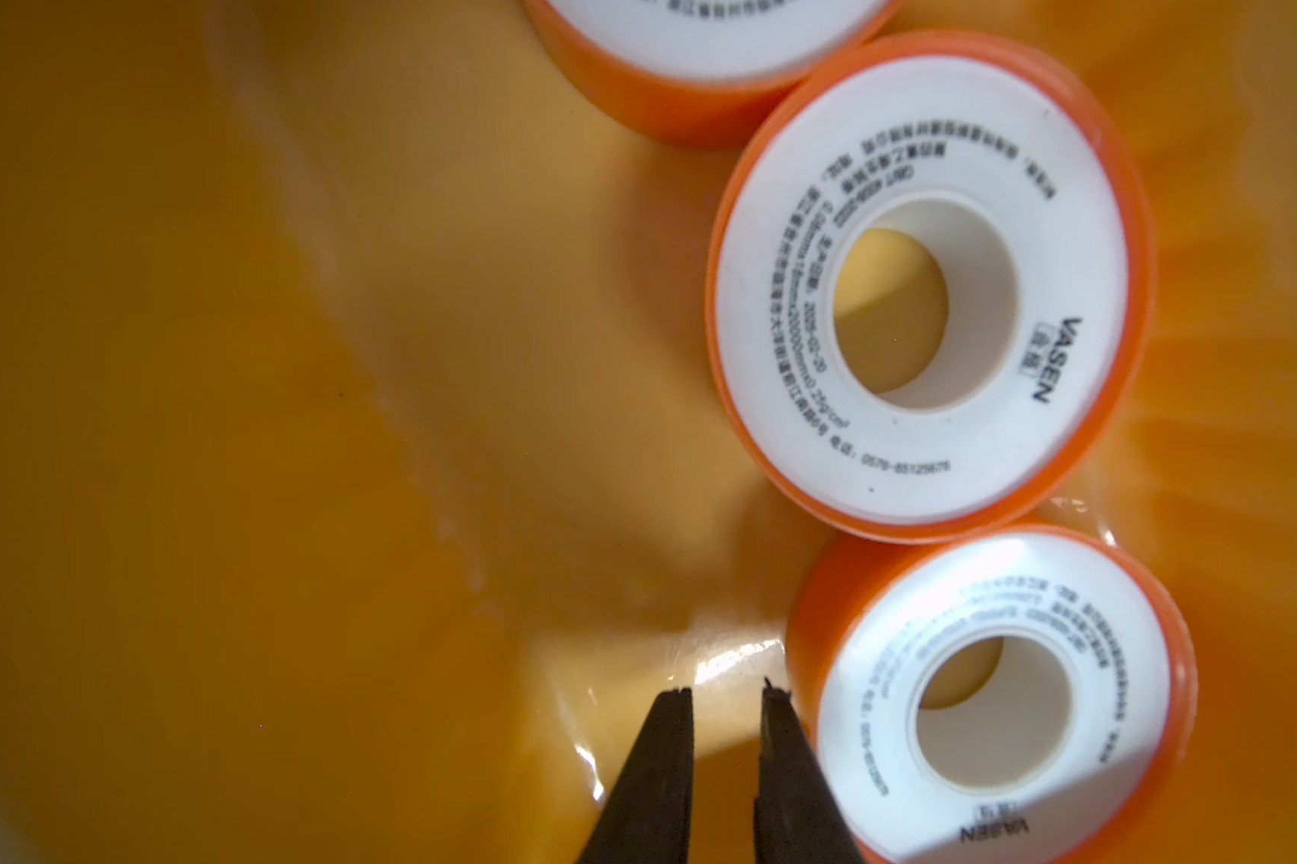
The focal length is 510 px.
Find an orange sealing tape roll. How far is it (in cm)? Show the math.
Position in the image: (943, 140)
Edge pixels: (706, 286), (1152, 286)
Size in the image = 1152 - 706 = 446 px
Actual size ≈ 7.0 cm
Distance = focal length * actual size / size in the image = 510 * 7.0 / 446 = 8.0 cm
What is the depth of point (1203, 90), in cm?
7.5
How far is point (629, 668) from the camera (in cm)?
11.1
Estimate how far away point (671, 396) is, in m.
0.101
